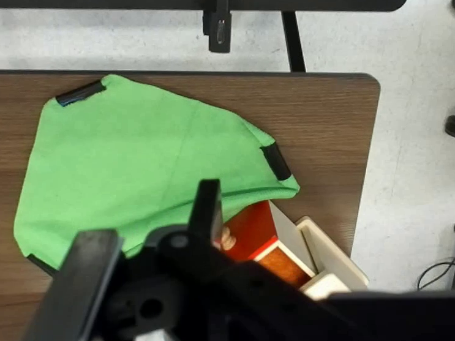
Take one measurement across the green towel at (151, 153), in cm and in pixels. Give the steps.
True size ≈ 26.6 cm
Edges: (18, 202), (245, 120)
Apparent size = √((245 − 18)² + (202 − 120)²) = 241 px
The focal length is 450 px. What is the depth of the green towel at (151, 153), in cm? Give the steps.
Depth = focal length × true size ÷ apparent size = 450 × 26.6 ÷ 241 = 49.7 cm
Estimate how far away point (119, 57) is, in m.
1.12
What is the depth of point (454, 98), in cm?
130.7
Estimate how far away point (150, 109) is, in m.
0.47
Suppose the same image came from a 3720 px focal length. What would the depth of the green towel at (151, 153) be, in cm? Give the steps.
Depth = focal length × true size ÷ apparent size = 3720 × 26.6 ÷ 241 = 410.6 cm
